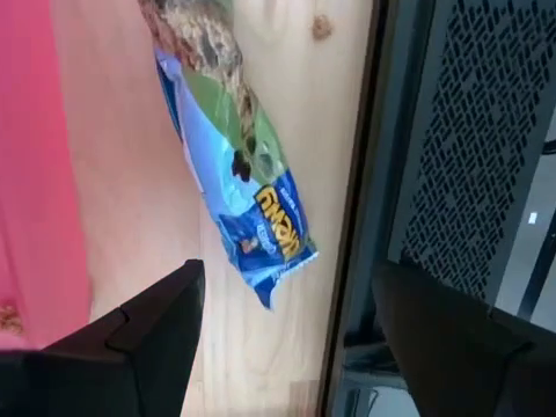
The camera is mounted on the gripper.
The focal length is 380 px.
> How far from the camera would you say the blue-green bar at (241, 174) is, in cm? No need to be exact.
13cm
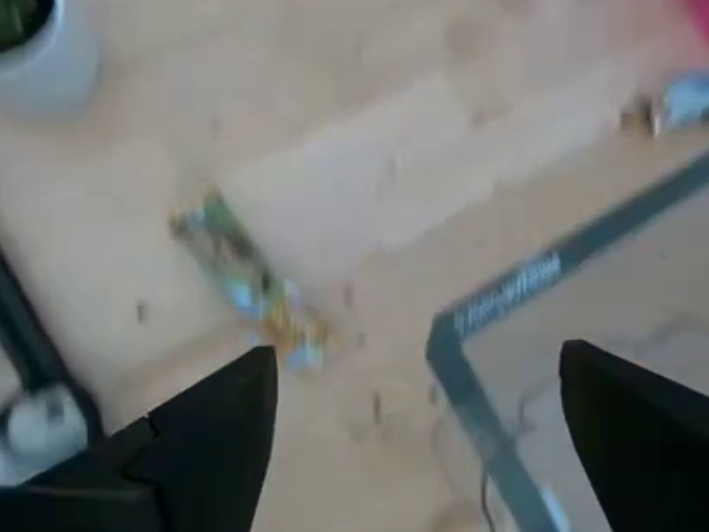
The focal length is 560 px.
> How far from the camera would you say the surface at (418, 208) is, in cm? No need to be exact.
39cm
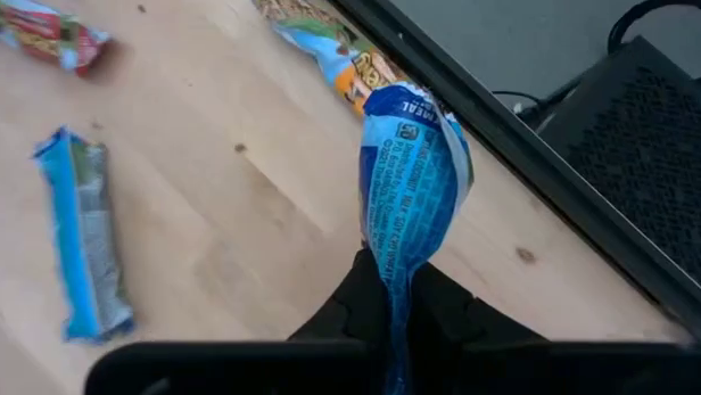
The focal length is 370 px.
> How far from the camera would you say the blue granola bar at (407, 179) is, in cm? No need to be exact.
8cm
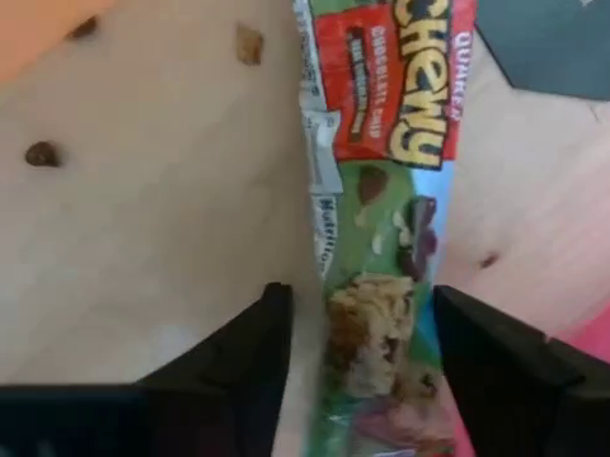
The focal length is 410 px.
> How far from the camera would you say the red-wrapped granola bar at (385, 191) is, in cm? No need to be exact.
8cm
